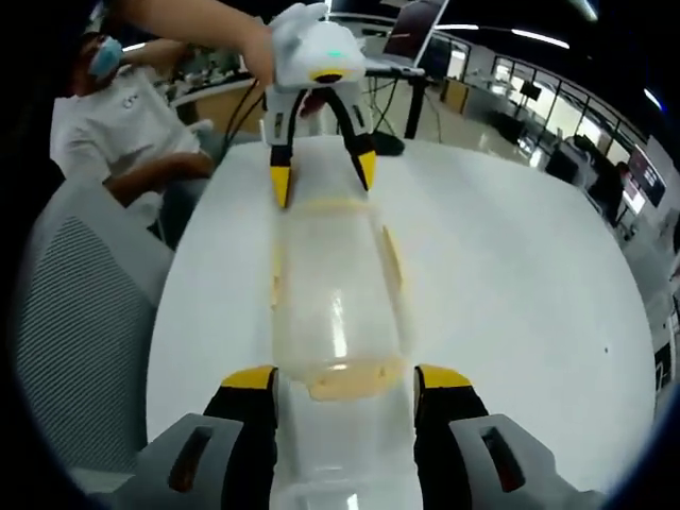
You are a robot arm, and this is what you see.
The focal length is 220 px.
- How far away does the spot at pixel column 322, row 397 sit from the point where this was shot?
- It's roughly 14.5 centimetres from the lens.
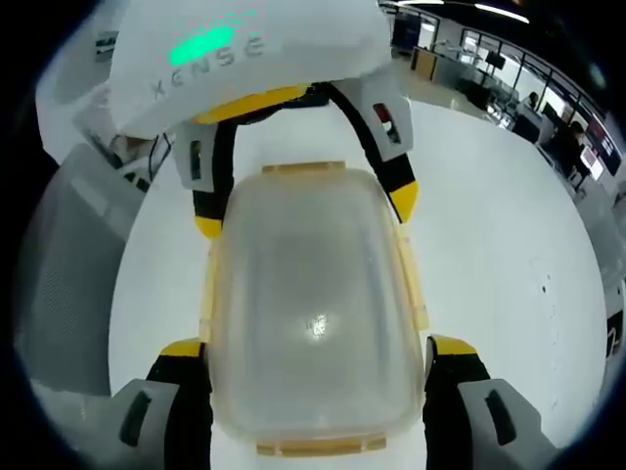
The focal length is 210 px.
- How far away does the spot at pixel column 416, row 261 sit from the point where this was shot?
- It's roughly 18.9 centimetres from the lens.
